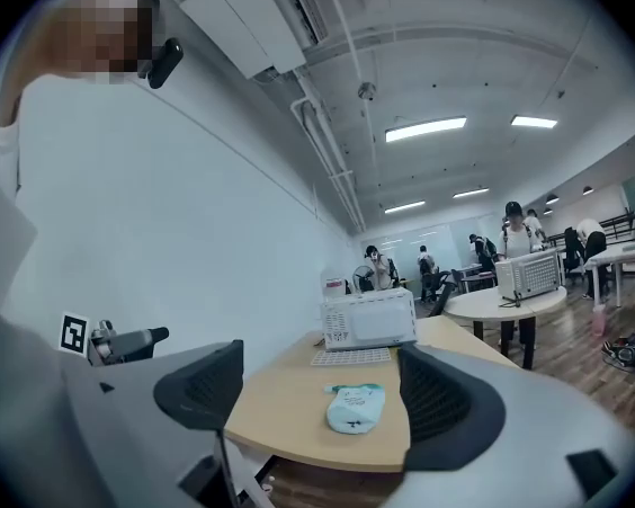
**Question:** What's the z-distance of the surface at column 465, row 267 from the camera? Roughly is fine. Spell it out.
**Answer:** Four hundred forty-one centimetres.

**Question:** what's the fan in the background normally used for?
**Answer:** moving air to cool people

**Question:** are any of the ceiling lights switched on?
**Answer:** yes, several of the ceiling lights are on.

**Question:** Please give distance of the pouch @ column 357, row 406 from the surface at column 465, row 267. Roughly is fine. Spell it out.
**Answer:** Six hundred thirteen centimetres.

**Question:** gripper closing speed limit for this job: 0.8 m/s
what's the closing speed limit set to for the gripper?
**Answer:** 0.8 m/s

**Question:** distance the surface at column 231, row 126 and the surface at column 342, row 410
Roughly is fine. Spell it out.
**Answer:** One hundred seventy-three centimetres.

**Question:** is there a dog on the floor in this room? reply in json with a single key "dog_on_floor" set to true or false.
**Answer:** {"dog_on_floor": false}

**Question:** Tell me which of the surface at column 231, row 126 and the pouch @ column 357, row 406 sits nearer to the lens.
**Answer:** The pouch @ column 357, row 406.

